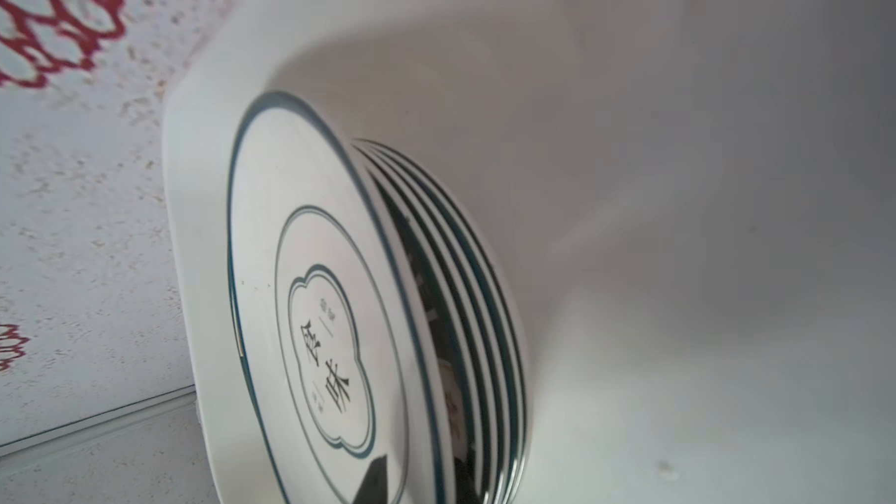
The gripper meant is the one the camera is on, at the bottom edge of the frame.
in gripper-cam coordinates, is the top plate @ (334, 339) an up move or a down move? Format: JSON
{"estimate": "up"}
The top plate @ (334, 339): still ahead of the fingertips after they advance 40 millimetres in the direction they face? Format: JSON
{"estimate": true}
Quick one: lateral offset from the jaws to the top plate @ (334, 339), in mm? Format: JSON Use signs: + is left.
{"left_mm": 35}
